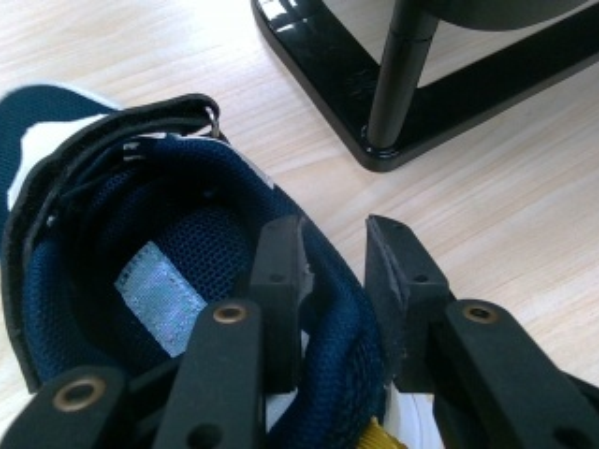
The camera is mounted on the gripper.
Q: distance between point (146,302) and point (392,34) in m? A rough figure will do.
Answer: 0.14 metres.
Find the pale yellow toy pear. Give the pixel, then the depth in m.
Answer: I can't tell, because I don't see any pale yellow toy pear.
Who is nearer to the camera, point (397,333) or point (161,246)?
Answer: Point (397,333).
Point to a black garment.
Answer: There isn't a black garment in this view.
